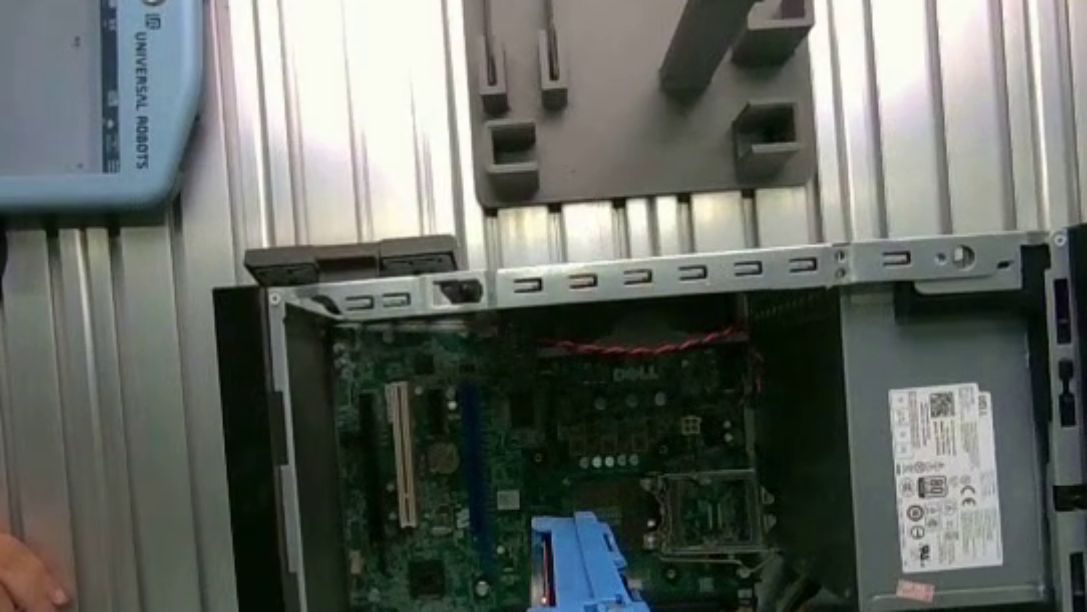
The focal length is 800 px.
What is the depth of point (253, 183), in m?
0.497
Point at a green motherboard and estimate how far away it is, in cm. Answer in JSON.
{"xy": [476, 430], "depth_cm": 47.4}
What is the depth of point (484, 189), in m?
0.486
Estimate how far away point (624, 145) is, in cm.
48.4
